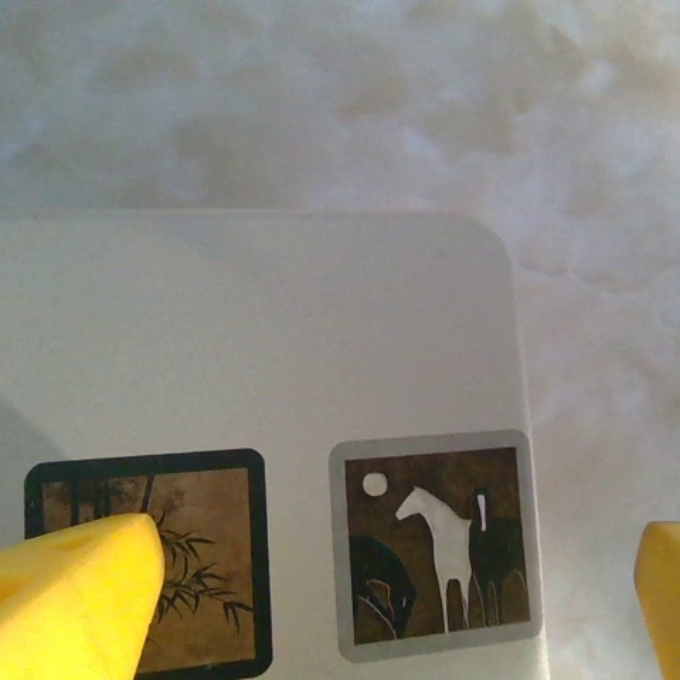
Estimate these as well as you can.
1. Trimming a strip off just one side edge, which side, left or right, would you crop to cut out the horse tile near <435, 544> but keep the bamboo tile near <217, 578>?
Right.
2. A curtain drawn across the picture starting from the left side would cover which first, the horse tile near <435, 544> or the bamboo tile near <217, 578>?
The bamboo tile.
